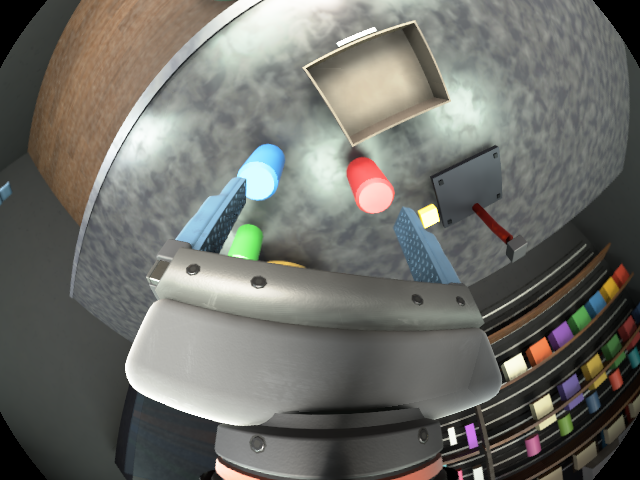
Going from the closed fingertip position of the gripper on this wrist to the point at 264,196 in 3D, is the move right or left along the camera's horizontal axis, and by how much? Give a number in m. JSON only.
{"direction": "left", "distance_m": 0.081}

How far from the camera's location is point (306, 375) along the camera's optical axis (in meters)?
0.041

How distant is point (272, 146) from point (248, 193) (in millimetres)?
102

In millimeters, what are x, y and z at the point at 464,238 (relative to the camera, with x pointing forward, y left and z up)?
(501, -389, 4)

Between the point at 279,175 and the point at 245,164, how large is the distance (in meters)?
0.053

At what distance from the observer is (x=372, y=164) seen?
1.108 ft

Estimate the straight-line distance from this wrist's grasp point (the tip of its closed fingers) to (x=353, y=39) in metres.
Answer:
0.238

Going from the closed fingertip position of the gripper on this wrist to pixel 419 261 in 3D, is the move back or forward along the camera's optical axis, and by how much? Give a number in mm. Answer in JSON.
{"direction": "back", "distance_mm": 32}

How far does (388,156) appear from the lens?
0.367 m

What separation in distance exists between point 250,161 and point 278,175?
45 millimetres

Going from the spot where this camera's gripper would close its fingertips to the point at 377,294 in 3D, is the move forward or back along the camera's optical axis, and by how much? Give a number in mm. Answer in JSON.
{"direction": "back", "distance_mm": 86}

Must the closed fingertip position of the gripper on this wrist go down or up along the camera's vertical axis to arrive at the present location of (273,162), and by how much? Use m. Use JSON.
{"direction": "up", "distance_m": 0.084}

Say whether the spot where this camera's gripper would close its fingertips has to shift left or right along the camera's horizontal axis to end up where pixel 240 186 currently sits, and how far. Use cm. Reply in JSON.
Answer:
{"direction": "left", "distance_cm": 5.3}

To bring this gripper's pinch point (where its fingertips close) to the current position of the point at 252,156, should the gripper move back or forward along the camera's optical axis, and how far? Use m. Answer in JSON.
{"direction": "forward", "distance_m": 0.144}

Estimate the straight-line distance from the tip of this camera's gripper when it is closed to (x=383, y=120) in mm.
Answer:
235

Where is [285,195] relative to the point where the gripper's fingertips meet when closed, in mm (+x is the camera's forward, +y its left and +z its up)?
(262, 70, 60)

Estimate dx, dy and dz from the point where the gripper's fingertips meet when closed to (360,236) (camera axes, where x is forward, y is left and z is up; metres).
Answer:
(0.333, -0.087, -0.018)

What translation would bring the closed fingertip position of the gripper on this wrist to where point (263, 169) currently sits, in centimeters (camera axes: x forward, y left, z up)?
(12.0, 7.8, 6.7)

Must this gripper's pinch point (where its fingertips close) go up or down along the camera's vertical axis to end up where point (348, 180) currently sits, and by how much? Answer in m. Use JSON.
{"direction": "up", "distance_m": 0.076}

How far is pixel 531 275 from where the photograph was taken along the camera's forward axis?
1607mm
